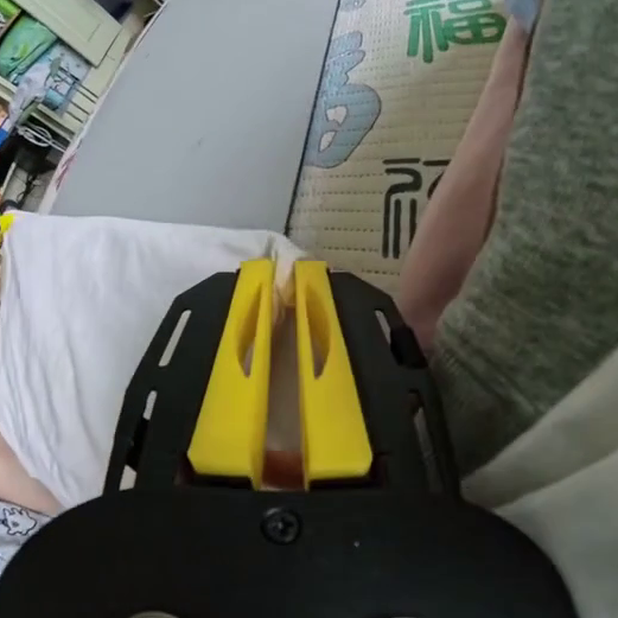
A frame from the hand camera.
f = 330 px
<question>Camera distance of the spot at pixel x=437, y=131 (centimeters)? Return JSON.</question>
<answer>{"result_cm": 22.5}</answer>
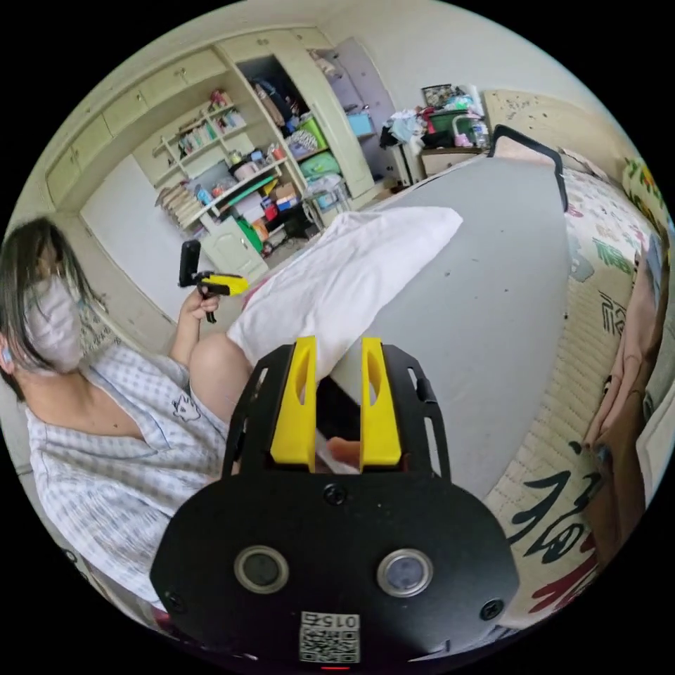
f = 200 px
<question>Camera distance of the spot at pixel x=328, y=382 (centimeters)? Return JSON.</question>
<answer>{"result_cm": 22.1}</answer>
